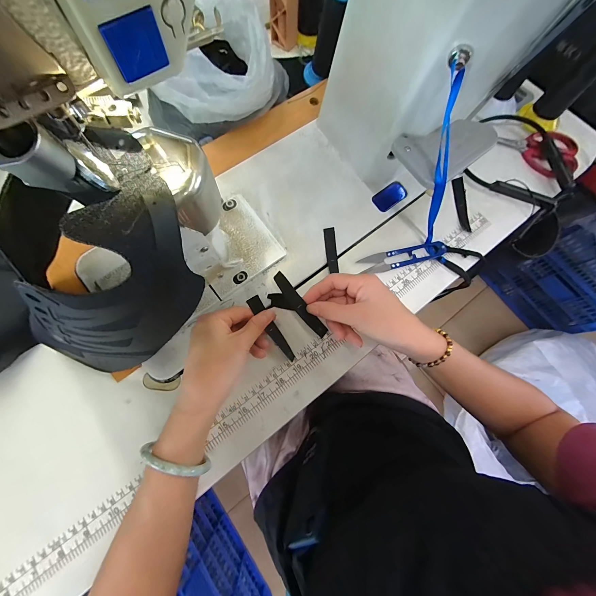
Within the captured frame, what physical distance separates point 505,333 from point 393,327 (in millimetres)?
1419

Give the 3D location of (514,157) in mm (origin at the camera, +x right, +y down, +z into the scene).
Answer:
(346, -224, 423)

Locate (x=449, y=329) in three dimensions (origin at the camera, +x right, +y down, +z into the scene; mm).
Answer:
(759, 157, 1326)

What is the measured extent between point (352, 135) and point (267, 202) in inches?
5.33

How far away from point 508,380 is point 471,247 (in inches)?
6.81

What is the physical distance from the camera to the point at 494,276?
4.609ft

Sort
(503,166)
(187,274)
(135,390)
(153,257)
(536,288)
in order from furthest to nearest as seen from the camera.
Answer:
(536,288) → (503,166) → (135,390) → (187,274) → (153,257)

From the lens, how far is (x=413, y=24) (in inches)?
8.06

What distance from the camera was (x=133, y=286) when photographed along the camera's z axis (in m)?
0.158

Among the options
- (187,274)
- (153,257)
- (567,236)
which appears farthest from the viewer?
(567,236)

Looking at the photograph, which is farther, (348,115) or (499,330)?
(499,330)

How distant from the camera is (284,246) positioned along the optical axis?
34.4 cm

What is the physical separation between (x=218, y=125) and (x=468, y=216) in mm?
370

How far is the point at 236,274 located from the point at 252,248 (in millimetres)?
38

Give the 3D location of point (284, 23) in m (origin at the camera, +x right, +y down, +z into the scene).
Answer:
(-0.022, -0.447, 0.432)

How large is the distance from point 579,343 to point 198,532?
1558 millimetres

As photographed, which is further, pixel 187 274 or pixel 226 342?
pixel 226 342

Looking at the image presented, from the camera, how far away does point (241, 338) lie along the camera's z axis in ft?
0.841

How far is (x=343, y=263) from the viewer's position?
34.8cm

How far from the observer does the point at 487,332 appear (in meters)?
1.303

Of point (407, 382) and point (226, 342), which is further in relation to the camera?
point (407, 382)

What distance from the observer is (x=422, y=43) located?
0.209 m

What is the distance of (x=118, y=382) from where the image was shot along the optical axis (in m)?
0.303
